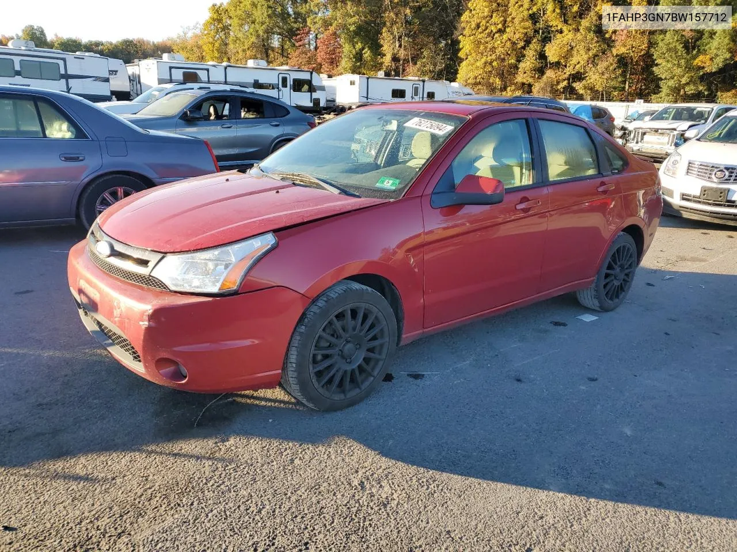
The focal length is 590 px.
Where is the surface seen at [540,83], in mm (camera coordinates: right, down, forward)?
(11309, -12631, 38750)

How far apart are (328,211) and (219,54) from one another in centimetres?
7233

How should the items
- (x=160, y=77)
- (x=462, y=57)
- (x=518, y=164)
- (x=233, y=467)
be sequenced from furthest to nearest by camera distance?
(x=462, y=57), (x=160, y=77), (x=518, y=164), (x=233, y=467)

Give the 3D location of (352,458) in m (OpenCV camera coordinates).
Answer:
(-0.08, 0.88, 2.86)

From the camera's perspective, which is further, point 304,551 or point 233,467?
point 233,467

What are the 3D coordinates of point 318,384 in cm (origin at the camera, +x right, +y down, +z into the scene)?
(-27, 57, 311)

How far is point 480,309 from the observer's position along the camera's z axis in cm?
390

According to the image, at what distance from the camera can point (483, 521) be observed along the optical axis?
2.51m

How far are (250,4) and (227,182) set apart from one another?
201 ft

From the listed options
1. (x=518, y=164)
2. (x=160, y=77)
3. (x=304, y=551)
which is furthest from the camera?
(x=160, y=77)

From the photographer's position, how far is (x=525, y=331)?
4.59 metres

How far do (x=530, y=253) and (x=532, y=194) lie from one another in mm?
410

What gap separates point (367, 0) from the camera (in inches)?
1849

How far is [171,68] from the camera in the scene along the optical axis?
28156 mm

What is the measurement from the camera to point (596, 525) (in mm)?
2523

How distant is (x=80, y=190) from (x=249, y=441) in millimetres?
4263

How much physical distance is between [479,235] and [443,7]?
48.2m

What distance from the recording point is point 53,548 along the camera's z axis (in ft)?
7.29

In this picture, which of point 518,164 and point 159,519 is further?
point 518,164

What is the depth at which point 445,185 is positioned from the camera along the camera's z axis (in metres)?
3.54

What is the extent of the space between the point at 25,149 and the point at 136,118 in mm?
4643

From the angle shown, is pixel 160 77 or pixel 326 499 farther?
pixel 160 77

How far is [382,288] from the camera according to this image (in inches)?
134
